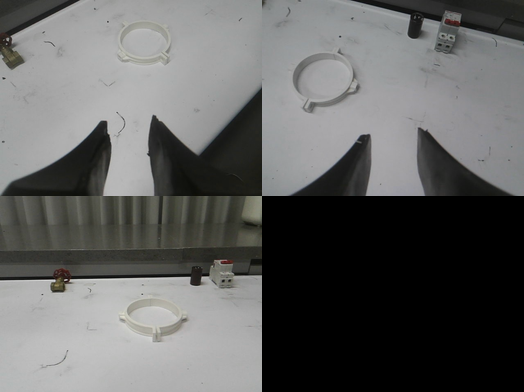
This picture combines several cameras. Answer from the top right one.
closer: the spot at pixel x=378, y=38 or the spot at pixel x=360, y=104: The spot at pixel x=360, y=104
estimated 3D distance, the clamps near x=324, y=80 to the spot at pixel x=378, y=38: 16 cm
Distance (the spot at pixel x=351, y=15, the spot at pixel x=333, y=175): 50 cm
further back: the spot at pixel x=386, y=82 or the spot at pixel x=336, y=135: The spot at pixel x=386, y=82
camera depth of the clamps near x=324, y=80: 42 cm
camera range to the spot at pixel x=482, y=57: 47 cm
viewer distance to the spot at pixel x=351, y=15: 51 cm
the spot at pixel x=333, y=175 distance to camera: 7 cm
